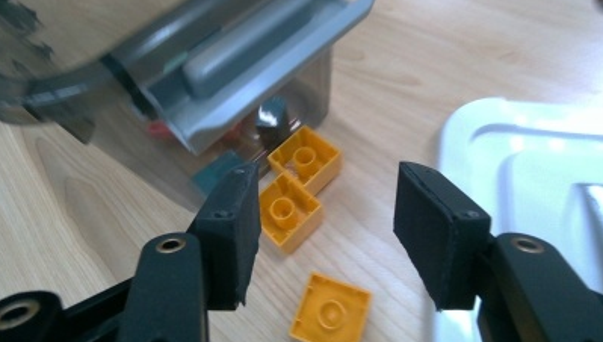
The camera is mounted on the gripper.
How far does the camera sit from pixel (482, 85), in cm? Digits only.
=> 22.9
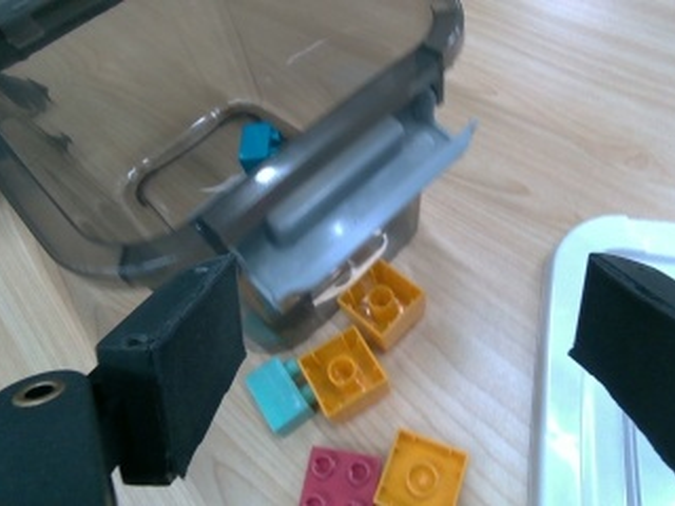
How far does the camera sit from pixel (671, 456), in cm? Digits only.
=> 6.8
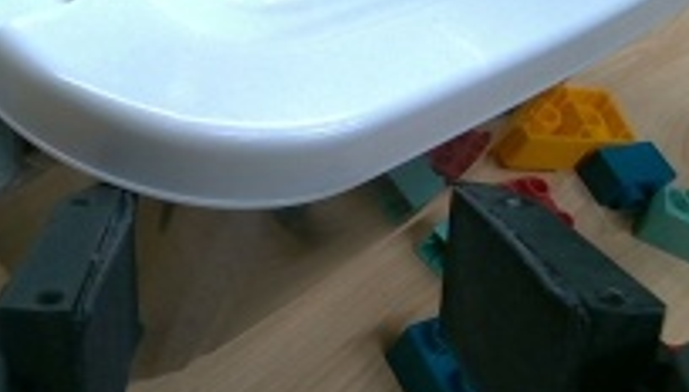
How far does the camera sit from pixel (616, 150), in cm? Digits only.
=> 32.6
